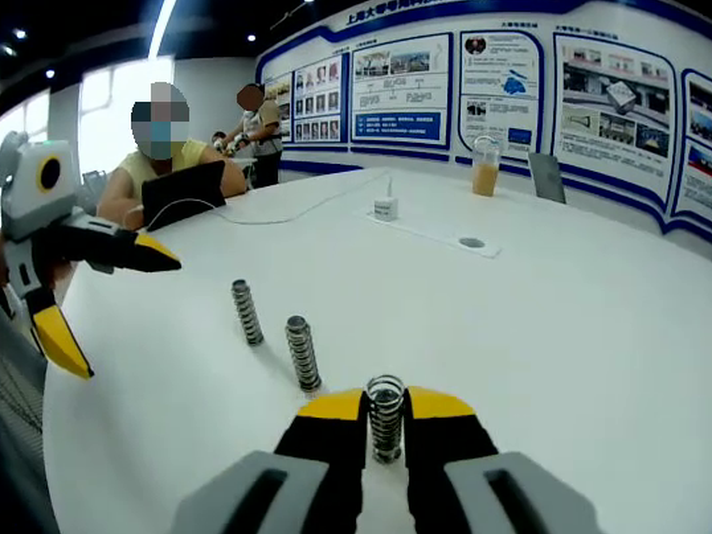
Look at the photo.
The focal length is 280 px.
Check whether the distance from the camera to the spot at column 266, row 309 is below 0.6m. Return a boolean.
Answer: True
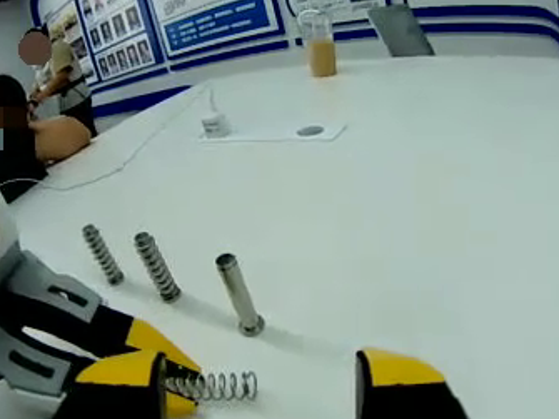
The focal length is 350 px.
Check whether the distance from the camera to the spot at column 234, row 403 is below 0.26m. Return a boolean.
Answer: True
